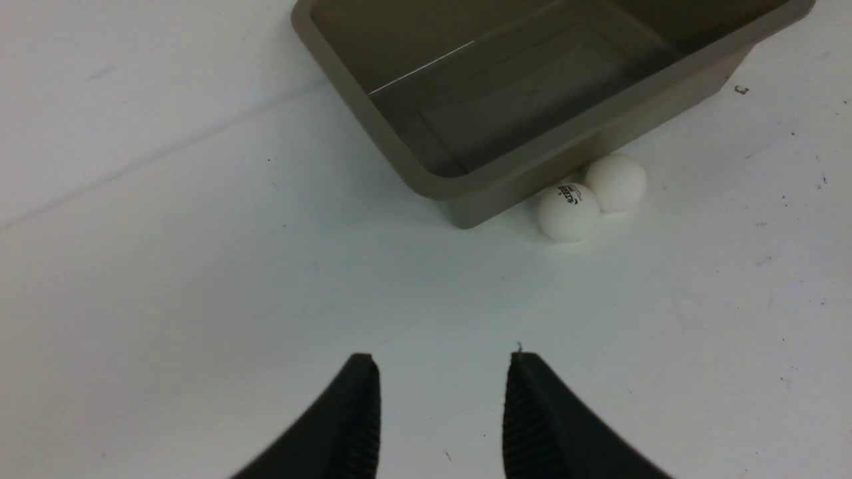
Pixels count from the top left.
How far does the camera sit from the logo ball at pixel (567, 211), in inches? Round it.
around 15 in
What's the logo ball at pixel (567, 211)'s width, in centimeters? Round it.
around 4 cm
